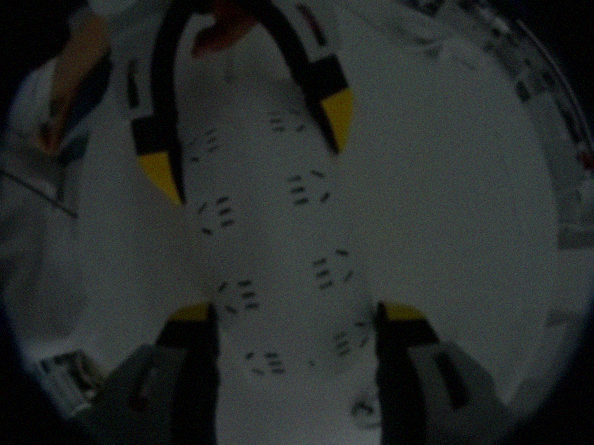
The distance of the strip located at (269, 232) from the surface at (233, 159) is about 4.5 centimeters.
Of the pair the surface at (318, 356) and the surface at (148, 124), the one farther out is the surface at (318, 356).
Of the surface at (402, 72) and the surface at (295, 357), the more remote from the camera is the surface at (402, 72).
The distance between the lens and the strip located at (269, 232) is 9.7 centimeters.
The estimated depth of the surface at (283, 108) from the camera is 10.9 centimeters.
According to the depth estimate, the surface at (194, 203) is 10.1 centimeters from the camera.
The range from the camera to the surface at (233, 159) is 10.1 centimeters.
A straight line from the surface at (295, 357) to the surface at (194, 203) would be 10.4 centimeters long.
